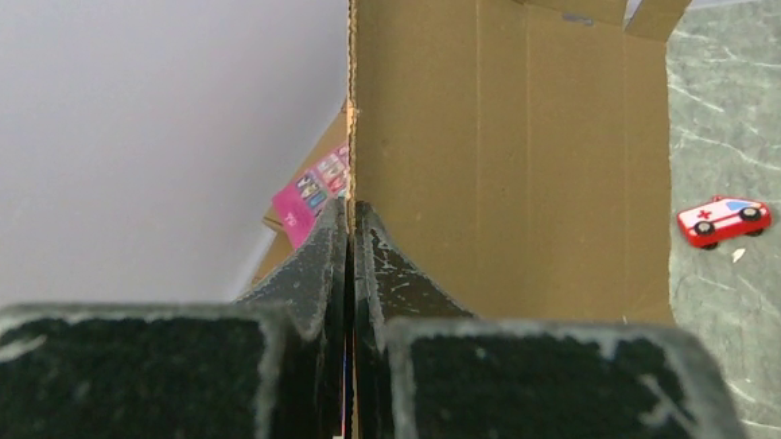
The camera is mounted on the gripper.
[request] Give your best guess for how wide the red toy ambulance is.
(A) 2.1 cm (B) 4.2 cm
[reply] B
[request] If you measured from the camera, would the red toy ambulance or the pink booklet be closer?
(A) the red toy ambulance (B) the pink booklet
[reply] A
